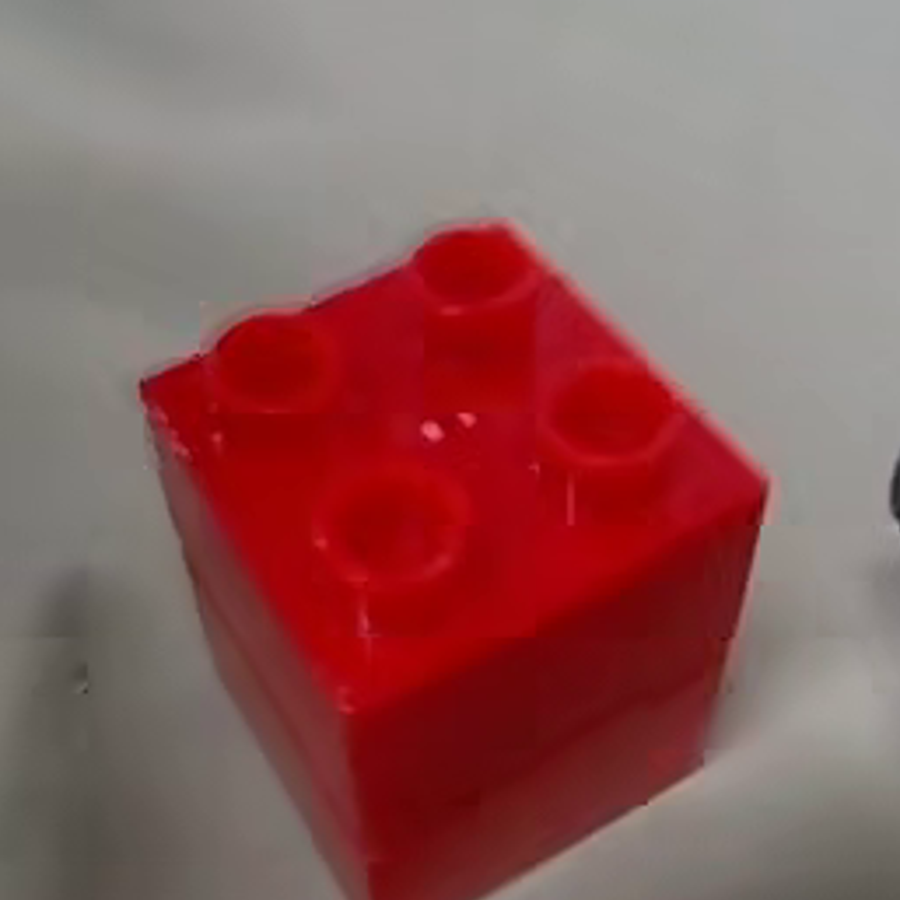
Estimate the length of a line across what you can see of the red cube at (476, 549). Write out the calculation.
Real size ≈ 4.5 cm
Edges: (330, 296), (627, 811)
Size in the image = √((627 - 330)² + (811 - 296)²) = 595 px
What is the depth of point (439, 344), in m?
0.093
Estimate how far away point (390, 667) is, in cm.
8.0
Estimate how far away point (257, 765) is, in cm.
11.1
